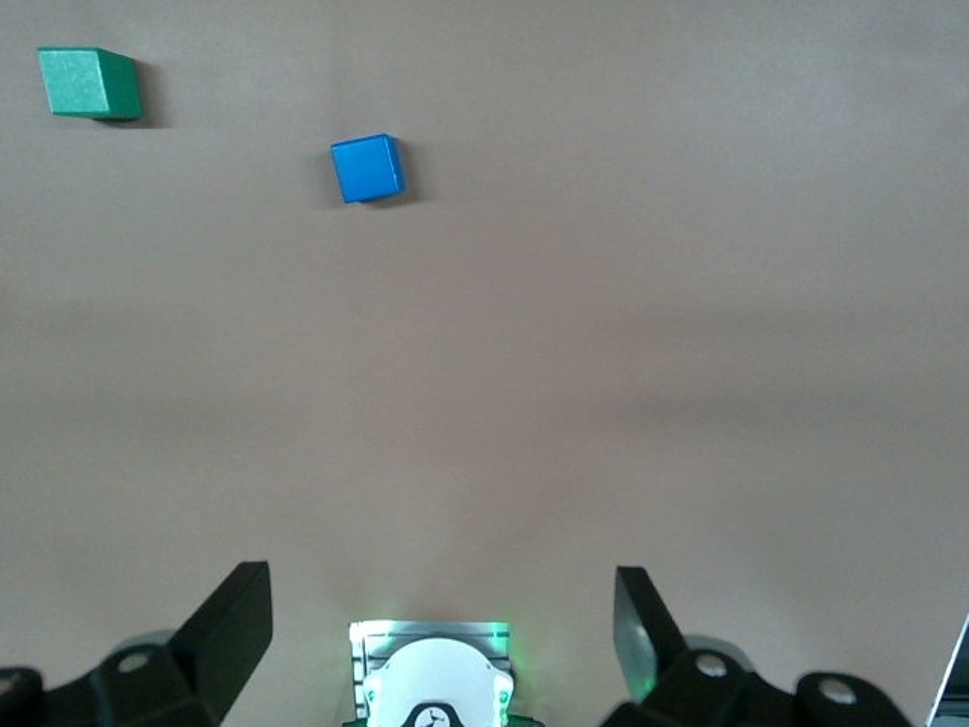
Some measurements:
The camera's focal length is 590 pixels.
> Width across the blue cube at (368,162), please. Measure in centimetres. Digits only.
5.4
